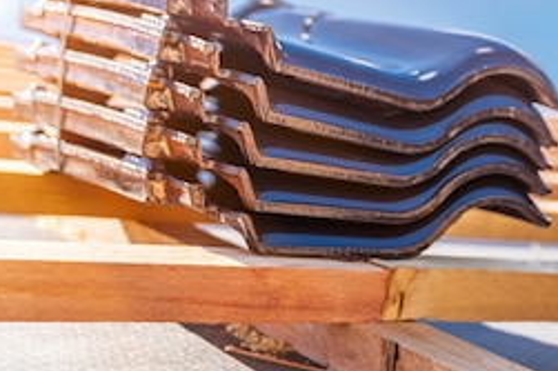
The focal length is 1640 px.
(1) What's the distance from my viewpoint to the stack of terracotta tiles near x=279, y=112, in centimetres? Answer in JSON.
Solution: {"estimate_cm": 104.5}
